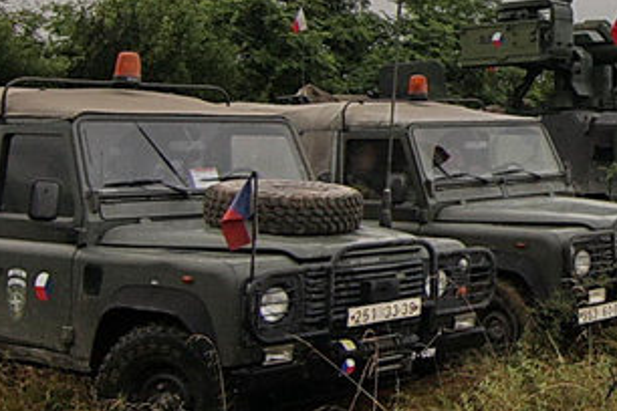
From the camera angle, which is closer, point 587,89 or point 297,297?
point 297,297

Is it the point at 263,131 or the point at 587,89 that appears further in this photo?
the point at 587,89

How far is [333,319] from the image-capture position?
211 inches

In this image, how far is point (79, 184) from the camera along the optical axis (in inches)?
233

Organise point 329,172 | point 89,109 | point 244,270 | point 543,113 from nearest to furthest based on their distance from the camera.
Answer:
1. point 244,270
2. point 89,109
3. point 329,172
4. point 543,113

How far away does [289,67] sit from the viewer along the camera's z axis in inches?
647

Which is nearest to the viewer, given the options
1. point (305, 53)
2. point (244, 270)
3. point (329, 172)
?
point (244, 270)

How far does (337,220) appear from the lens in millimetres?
5899

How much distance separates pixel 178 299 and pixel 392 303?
0.95 meters

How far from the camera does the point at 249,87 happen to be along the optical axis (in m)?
15.6

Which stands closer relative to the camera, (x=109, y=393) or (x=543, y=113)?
(x=109, y=393)

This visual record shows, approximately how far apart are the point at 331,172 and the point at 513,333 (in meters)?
1.74

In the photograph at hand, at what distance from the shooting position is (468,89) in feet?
53.3

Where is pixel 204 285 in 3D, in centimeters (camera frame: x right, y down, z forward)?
(-42, 32, 521)

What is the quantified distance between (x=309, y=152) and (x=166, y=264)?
3.01m

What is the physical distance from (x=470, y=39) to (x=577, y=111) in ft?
4.99

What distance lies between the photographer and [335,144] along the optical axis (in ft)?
26.8

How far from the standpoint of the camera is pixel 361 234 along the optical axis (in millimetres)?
5948

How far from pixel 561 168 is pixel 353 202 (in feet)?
9.67

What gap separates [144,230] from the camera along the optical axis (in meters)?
5.80

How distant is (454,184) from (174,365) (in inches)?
119

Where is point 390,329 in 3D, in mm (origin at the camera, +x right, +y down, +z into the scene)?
(363, 551, 5627)

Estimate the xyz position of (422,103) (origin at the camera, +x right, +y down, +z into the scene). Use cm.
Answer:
(77, -69, 855)
